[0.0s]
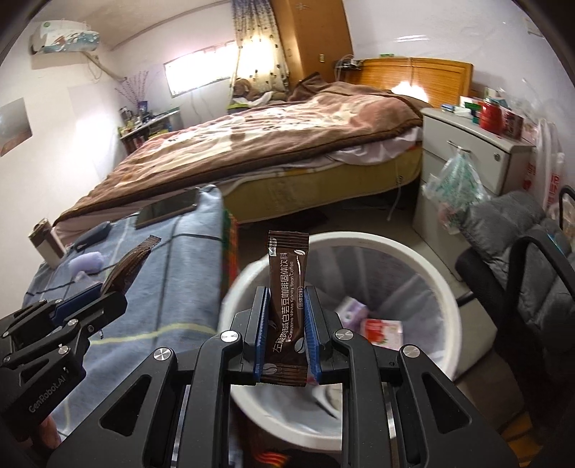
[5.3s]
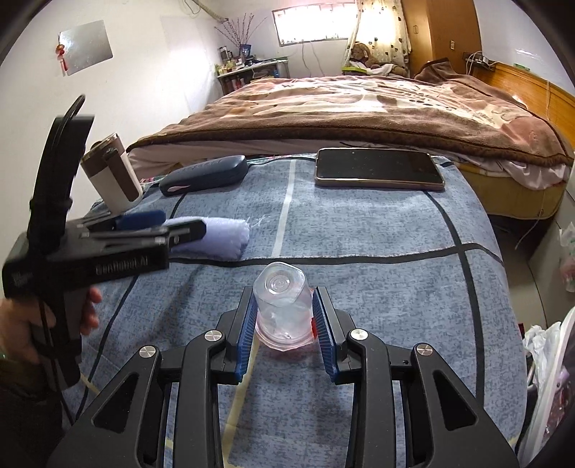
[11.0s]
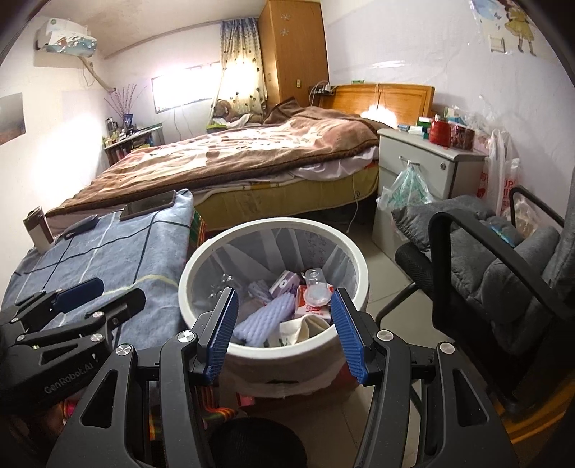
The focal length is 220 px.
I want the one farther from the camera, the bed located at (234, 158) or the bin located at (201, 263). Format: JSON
{"estimate": "bed"}
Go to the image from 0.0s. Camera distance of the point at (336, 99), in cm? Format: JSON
{"estimate_cm": 125.5}
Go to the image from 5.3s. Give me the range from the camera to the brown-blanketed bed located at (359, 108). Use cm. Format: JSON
{"estimate_cm": 64.8}
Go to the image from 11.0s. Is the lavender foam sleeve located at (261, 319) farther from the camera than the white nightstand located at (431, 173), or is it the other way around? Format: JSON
{"estimate": "white nightstand"}
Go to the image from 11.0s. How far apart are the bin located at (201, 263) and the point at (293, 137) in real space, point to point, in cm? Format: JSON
{"estimate_cm": 123.8}
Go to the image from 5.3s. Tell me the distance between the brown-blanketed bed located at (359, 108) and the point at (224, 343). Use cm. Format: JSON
{"estimate_cm": 81.5}
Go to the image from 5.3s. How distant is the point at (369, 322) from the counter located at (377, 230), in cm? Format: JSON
{"estimate_cm": 8.3}
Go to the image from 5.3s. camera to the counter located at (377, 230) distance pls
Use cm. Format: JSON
{"estimate_cm": 17.7}
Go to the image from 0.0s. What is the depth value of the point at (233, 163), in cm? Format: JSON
{"estimate_cm": 71.7}
